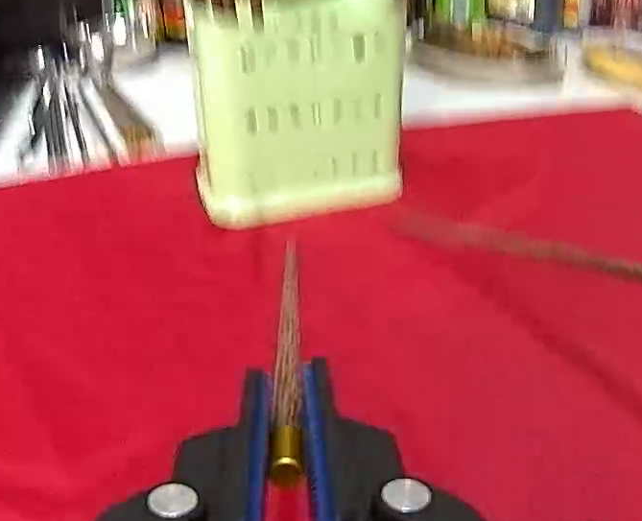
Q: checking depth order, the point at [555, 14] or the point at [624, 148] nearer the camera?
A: The point at [624, 148] sits closer.
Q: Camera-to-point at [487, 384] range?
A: 26.8 cm from the camera.
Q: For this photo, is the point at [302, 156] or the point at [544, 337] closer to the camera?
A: I'd say the point at [544, 337].
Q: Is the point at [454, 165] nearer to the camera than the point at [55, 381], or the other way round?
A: The point at [55, 381] is closer.
